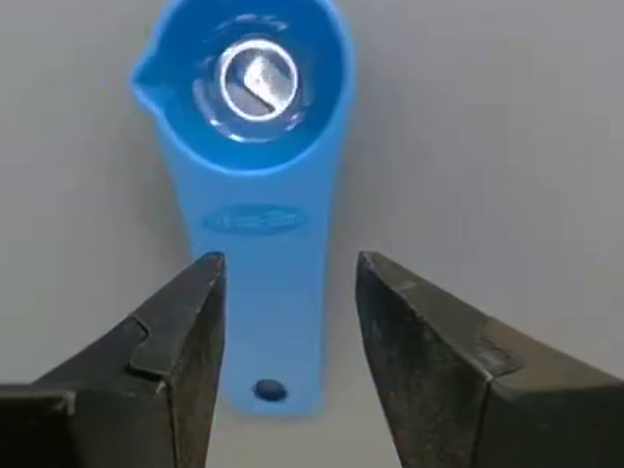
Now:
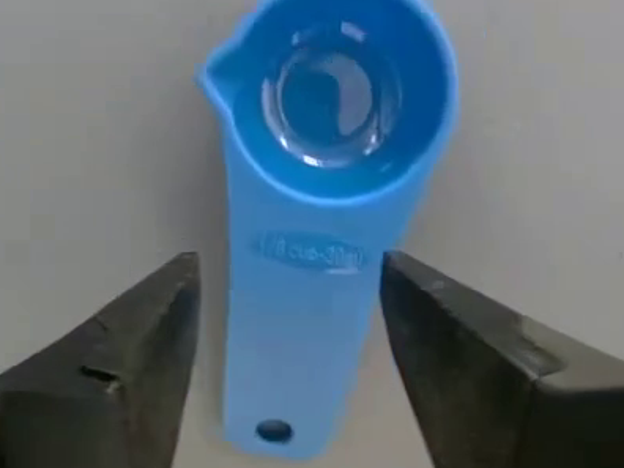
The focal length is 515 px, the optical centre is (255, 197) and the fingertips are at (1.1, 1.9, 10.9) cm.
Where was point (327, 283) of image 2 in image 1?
[276, 245]
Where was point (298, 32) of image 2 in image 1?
[211, 30]
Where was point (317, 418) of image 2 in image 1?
[303, 375]
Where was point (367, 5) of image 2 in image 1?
out of view
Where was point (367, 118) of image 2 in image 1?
[294, 95]
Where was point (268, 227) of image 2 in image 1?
[214, 205]
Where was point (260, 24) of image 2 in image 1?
[170, 31]
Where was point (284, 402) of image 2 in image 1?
[272, 362]
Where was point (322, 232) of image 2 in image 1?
[260, 201]
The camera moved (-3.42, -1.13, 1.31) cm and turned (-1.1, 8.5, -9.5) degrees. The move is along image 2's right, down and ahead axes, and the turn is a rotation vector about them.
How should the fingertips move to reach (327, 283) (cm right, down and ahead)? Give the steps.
In image 1: (276, 245)
Lens distortion: small
Without the rotation = (276, 245) rotated by (1.1, -8.5, 9.5) degrees = (192, 232)
Shift in x = 192 - 327 = -135 px
Pixels from centre = 192 - 255 = -63 px
Depth = (focal length * move right - pixels from centre * move ahead) / shift = (515 * (-3.42) - (-63) * 1.31) / (-135) = (-1761.3 - (-82.53)) / (-135) = -1678.77 / (-135) = 12.4 cm
Right of the camera = (x - centre x) * depth / focal length = (327 - 255) * 12.4 / 515 = 1.7 cm
Down from the camera = (y - centre y) * depth / focal length = (283 - 197) * 12.4 / 515 = 2.1 cm
Offset = (right, down, depth) - fingertips = (1.7, 2.1, 12.4) - (1.1, 1.9, 10.9) = (0.6, 0.2, 1.5) cm
Would the fingertips close on that exact spot? maybe
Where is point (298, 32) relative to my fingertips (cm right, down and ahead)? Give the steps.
In image 1: (211, 30)
Lens distortion: small
Without the rotation = (211, 30) rotated by (1.1, -8.5, 9.5) degrees = (162, 4)
Shift in x = 162 - 298 = -136 px
Pixels from centre = 162 - 255 = -93 px
Depth = (focal length * move right - pixels from centre * move ahead) / shift = (515 * (-3.42) - (-93) * 1.31) / (-136) = (-1761.3 - (-121.83)) / (-136) = -1639.47 / (-136) = 12.1 cm
Right of the camera = (x - centre x) * depth / focal length = (298 - 255) * 12.1 / 515 = 1.0 cm
Down from the camera = (y - centre y) * depth / focal length = (32 - 197) * 12.1 / 515 = -3.9 cm
Offset = (right, down, depth) - fingertips = (1.0, -3.9, 12.1) - (1.1, 1.9, 10.9) = (-0.1, -5.8, 1.2) cm
Would the fingertips close on that exact spot? no
